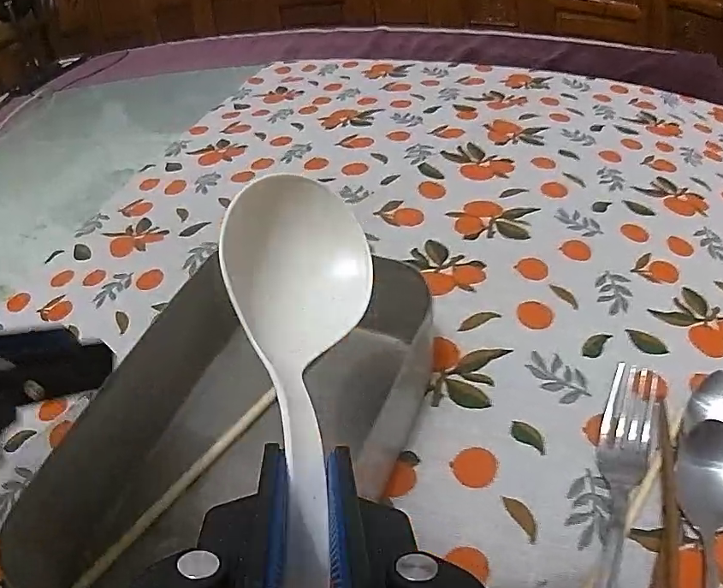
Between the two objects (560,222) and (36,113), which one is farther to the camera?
(36,113)

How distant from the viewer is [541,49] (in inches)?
37.82

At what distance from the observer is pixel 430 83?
1.838 feet

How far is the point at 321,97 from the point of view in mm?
562

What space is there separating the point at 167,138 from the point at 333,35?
75.7cm

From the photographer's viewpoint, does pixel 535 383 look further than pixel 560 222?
No

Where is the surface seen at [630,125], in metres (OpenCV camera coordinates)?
(0.269, -0.170, 0.458)

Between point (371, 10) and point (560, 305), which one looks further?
point (371, 10)

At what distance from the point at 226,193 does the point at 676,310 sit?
35.0cm

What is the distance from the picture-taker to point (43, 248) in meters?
0.42

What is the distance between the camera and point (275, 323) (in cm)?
15.6

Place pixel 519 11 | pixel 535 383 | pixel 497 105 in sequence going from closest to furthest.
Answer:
pixel 535 383 < pixel 497 105 < pixel 519 11

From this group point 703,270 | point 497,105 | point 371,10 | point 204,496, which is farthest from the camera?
point 371,10

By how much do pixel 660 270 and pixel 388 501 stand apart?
0.759 ft

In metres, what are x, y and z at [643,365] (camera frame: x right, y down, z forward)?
(0.154, 0.035, 0.255)

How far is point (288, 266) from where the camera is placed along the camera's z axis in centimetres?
17.0

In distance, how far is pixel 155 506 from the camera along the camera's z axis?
0.724 feet

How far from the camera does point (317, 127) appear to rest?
0.50 metres

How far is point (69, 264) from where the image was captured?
1.262 feet

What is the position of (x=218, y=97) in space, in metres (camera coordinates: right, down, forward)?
(-0.174, -0.251, 0.616)

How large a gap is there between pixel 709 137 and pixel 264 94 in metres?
0.50

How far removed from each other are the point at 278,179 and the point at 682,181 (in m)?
0.37

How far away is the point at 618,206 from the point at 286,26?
47.38 inches
